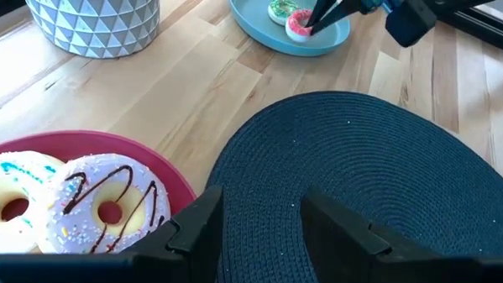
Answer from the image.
Q: If this image is rotated 90 degrees counterclockwise, would the red-sprinkled mini donut near <299, 33> end up above or below the gripper?
A: above
Q: From the camera's view, a person staring at the red-sprinkled mini donut near <299, 33> hears 'look at the cream donut near <99, 179>'. Which way do they turn, left or right?
A: left
Q: A horizontal line sweeps up the photo from the bottom edge. Which of the red-sprinkled mini donut near <299, 33> or the cream donut near <99, 179> does it touch first?
A: the cream donut
Q: Would the centre of the photo get closer to the cream donut near <99, 179> if the cream donut near <99, 179> were nudged slightly leftward?
A: no
Q: To focus on the cream donut near <99, 179> instead of the red-sprinkled mini donut near <299, 33>, should a photographer set the lens nearer or farther?
A: nearer
